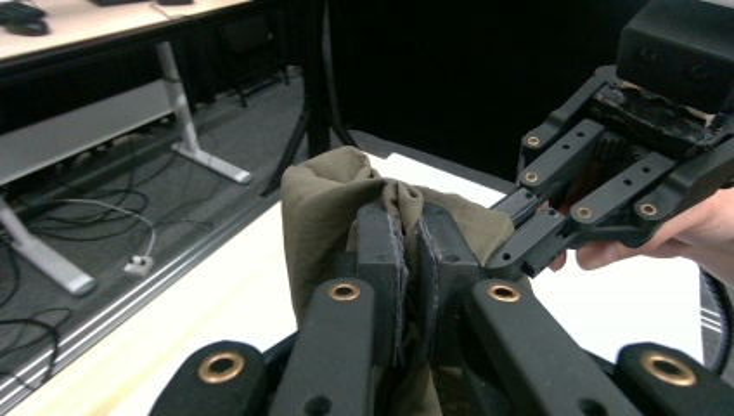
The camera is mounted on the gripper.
* **depth at the surface at <33, 321>:** 116 cm
* **the surface at <215, 30> / the surface at <33, 321> distance:** 167 cm
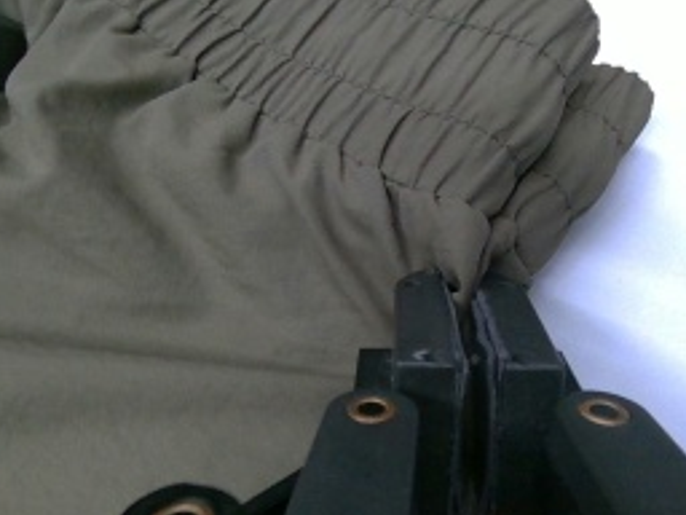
* **depth at the surface at <290, 151>:** 13 cm
* **the surface at <376, 232> / the surface at <623, 95> distance:** 5 cm
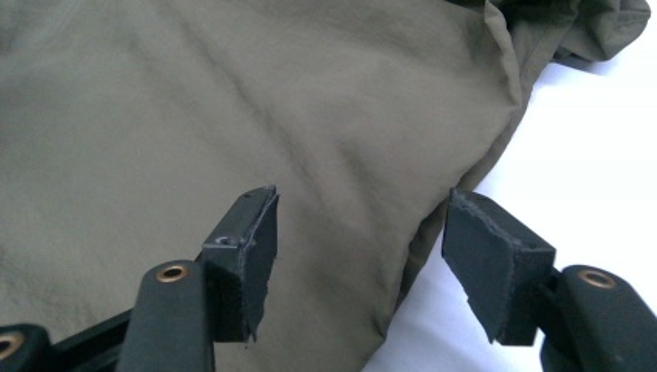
* **depth at the surface at <522, 64>:** 17 cm
* **the surface at <453, 113> / the surface at <288, 135> distance:** 8 cm
